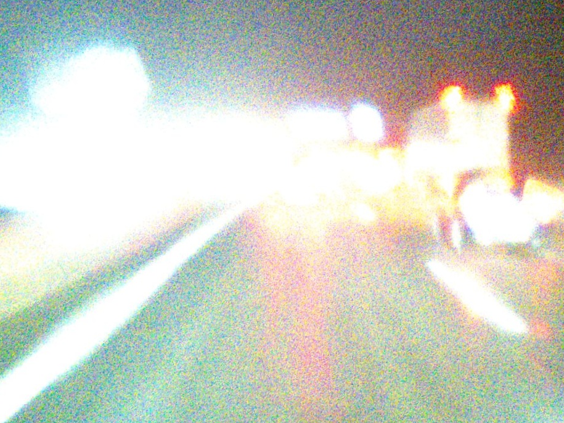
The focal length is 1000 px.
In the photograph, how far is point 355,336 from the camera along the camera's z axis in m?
9.06

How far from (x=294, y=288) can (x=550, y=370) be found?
15.9 ft

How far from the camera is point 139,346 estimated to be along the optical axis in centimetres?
841

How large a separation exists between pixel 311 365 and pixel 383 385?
70cm

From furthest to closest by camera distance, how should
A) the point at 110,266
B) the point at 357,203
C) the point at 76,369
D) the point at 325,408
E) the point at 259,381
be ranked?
1. the point at 357,203
2. the point at 110,266
3. the point at 76,369
4. the point at 259,381
5. the point at 325,408

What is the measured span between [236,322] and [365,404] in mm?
3198

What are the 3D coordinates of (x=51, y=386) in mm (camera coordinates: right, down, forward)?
(-1601, 1159, 7075)

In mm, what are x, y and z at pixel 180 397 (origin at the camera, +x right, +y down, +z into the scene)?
(-660, 1151, 6595)

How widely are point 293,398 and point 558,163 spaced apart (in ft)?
34.5

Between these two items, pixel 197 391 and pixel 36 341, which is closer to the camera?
pixel 197 391

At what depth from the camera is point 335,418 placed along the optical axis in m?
6.23

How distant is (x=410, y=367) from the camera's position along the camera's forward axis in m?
7.55

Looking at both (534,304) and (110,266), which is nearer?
(534,304)

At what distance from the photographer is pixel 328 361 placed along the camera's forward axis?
7812 mm

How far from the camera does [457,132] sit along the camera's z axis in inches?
1604

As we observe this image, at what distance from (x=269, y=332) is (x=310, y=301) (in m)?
2.29

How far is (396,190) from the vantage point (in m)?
48.9

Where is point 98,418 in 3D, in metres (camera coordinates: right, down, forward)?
(-1.09, 1.18, 6.08)

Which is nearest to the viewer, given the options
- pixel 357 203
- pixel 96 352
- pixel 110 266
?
pixel 96 352

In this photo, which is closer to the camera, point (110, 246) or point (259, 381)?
point (259, 381)

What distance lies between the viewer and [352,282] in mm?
12678

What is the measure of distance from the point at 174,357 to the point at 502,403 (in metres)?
2.71

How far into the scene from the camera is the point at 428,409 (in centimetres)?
633
